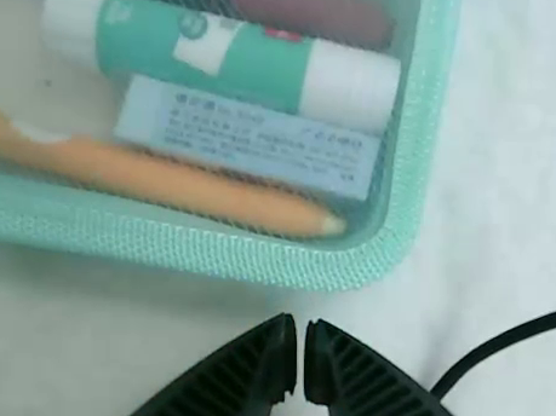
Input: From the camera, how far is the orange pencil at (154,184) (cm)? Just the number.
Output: 15.7
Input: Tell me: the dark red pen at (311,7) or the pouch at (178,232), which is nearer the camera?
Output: pouch
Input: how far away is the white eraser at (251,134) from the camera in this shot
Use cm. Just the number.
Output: 16.5
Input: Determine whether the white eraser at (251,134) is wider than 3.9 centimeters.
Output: no
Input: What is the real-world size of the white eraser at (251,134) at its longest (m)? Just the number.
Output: 0.076
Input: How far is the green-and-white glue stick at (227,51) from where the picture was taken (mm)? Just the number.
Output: 159
